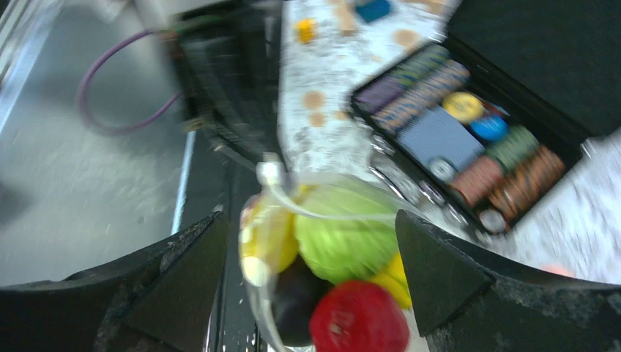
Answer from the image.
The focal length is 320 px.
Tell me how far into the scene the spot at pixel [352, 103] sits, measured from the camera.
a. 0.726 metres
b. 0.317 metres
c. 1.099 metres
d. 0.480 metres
d. 0.480 metres
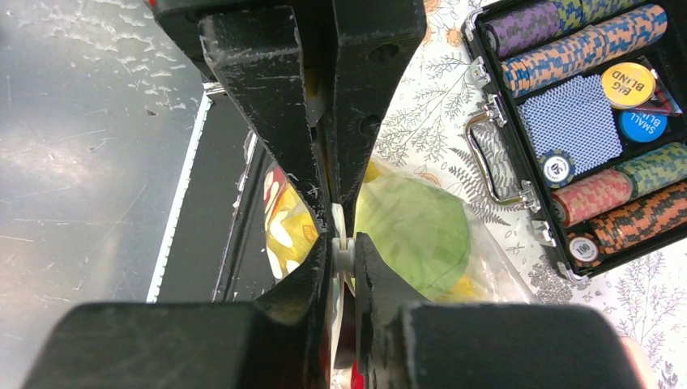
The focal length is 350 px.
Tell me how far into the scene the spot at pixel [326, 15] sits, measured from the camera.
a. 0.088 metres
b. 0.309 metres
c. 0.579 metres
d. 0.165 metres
a. 0.088 metres
